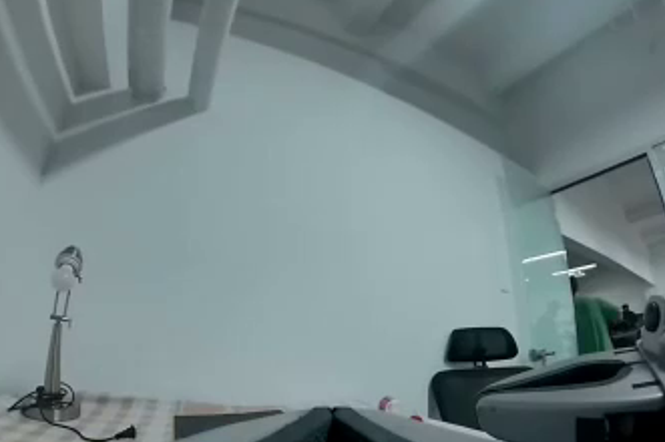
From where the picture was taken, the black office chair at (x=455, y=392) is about 51.4 inches away.
